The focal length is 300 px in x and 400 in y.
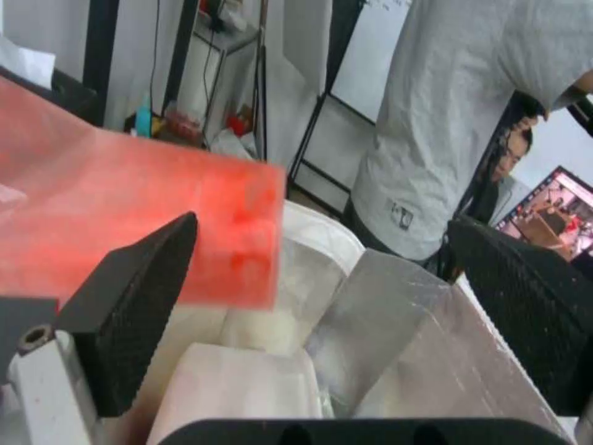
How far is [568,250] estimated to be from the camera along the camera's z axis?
3.835 ft

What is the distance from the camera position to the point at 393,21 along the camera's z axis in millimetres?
2218

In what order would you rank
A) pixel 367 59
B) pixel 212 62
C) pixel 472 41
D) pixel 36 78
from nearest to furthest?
pixel 36 78, pixel 472 41, pixel 212 62, pixel 367 59

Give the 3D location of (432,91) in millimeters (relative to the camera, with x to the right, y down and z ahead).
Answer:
(354, -256, 784)

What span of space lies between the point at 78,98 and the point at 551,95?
3.150ft

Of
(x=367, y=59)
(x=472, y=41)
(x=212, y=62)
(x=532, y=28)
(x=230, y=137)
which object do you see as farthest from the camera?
(x=367, y=59)

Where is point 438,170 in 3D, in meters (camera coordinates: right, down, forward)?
(0.390, -0.107, 0.827)

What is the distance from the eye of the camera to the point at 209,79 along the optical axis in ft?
5.35

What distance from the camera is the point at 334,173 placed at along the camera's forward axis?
3.08 m

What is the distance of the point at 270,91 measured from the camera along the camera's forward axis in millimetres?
2861

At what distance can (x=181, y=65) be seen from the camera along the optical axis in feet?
4.01

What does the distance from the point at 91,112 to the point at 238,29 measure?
5.395ft

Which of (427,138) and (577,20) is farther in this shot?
(427,138)

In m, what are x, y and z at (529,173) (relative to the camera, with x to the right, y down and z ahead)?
(1.930, -0.303, 2.480)

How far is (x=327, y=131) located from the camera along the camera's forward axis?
292.3 cm

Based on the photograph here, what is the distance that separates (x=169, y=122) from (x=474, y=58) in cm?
97.8

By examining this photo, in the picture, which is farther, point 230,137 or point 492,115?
point 230,137

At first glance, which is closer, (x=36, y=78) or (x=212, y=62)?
(x=36, y=78)

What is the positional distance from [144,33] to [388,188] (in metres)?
0.92

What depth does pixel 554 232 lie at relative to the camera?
1221 mm

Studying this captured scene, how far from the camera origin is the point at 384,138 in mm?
926

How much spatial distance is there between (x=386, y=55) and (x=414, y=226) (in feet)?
5.78

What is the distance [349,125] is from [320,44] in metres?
1.53
